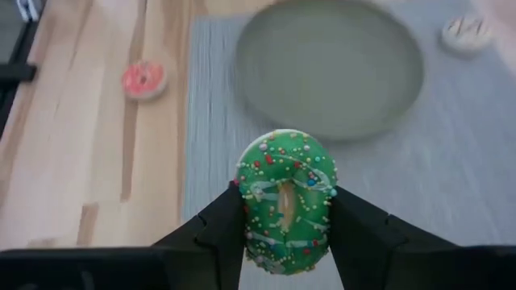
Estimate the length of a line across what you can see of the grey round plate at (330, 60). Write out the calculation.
True size ≈ 19.4 cm
Edges: (236, 69), (422, 69)
Size in the image = 422 - 236 = 186 px
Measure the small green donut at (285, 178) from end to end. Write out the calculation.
True size ≈ 5.1 cm
Edges: (285, 130), (285, 274)
Size in the image = 274 - 130 = 144 px
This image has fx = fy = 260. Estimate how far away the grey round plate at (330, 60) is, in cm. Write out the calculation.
Distance = focal length × true size / size in the image = 260 × 19.4 / 186 = 27.1 cm
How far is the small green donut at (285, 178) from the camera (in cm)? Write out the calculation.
Distance = focal length × true size / size in the image = 260 × 5.1 / 144 = 9.2 cm
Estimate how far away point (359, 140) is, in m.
0.259
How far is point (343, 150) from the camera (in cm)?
25.5
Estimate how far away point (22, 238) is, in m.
0.227
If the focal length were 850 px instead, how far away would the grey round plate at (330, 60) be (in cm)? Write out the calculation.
Distance = focal length × true size / size in the image = 850 × 19.4 / 186 = 88.7 cm
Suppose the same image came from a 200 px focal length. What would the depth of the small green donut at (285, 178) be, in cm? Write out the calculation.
Distance = focal length × true size / size in the image = 200 × 5.1 / 144 = 7.1 cm
